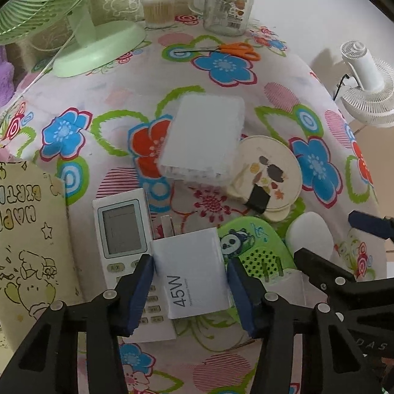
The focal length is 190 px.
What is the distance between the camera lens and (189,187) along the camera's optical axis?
159mm

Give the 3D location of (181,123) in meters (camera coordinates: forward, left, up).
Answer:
(0.142, 0.012, 0.060)

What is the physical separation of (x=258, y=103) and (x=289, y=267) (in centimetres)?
17.7

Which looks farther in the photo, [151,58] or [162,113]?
[151,58]

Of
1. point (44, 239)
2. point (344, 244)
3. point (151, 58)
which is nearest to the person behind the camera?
point (44, 239)

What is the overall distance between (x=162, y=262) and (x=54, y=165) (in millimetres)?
157

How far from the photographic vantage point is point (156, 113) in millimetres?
177

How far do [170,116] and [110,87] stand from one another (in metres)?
0.098

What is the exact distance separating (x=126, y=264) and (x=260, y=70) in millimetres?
284

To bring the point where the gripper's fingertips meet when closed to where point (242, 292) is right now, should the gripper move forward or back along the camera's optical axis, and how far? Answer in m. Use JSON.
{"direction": "back", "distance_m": 0.041}

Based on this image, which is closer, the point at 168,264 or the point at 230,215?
the point at 168,264

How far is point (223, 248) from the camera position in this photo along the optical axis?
141 mm

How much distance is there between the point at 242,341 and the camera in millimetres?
128

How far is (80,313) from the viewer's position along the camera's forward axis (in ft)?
0.199

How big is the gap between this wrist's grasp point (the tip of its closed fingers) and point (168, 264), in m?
0.018

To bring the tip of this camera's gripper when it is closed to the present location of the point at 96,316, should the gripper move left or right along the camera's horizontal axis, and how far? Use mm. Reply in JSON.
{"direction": "left", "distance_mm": 35}

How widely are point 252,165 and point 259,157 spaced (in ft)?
0.040

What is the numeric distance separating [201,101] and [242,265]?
136mm

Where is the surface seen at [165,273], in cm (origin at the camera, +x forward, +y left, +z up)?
(11.4, 2.1, -5.0)

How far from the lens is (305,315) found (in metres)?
0.063

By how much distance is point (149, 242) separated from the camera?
0.419 feet

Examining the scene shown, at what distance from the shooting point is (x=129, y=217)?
0.430 feet

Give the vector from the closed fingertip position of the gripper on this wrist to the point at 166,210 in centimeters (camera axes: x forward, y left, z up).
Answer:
(2.6, 2.0, 3.4)

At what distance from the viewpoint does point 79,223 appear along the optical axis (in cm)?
14.4

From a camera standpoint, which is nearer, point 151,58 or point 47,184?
point 47,184

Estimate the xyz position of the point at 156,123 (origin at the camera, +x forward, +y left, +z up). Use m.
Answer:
(0.173, 0.039, 0.074)

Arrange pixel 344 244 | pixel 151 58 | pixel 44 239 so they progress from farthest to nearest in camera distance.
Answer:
pixel 151 58
pixel 344 244
pixel 44 239
